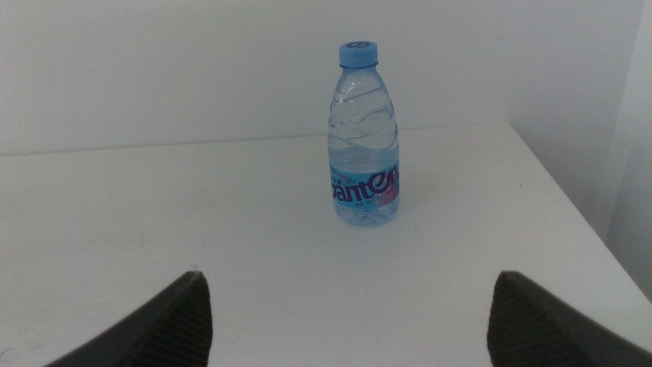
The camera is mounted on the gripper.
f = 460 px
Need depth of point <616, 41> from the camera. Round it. 23 inches
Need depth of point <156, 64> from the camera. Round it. 24 inches
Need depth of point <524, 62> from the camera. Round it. 23 inches
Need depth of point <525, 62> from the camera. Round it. 23 inches
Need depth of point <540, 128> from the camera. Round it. 25 inches
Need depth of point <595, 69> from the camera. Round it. 23 inches
